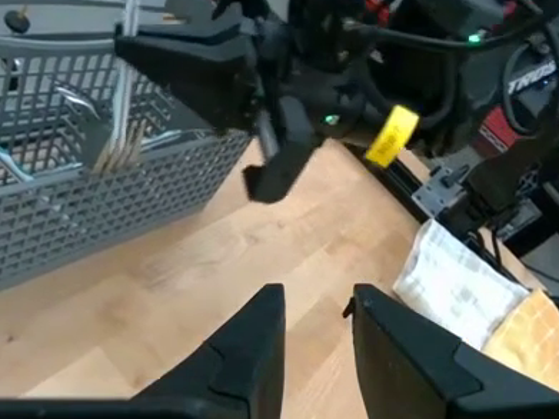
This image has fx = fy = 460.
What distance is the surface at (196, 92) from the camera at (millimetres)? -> About 281 mm.
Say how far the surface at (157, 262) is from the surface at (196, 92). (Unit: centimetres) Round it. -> About 21 cm.
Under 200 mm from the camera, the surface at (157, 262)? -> No.
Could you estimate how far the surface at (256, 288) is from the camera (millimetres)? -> About 490 mm.
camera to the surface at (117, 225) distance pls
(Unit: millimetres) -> About 394 mm.
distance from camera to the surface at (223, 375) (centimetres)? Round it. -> About 6 cm.
